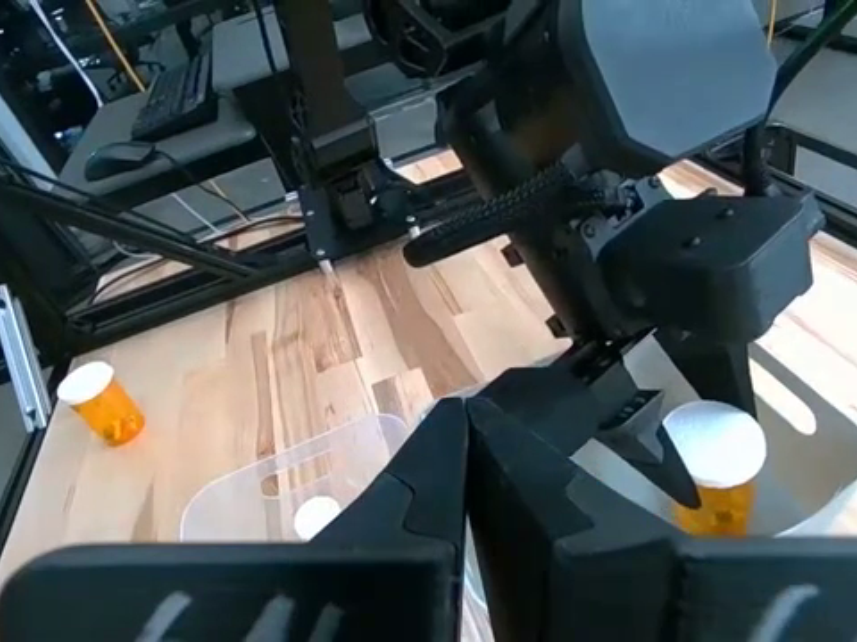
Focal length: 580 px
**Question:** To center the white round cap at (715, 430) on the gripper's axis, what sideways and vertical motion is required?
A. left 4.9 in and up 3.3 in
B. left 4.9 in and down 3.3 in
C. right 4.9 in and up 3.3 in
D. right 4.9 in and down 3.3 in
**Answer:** D

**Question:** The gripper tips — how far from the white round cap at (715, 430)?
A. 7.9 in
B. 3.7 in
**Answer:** A

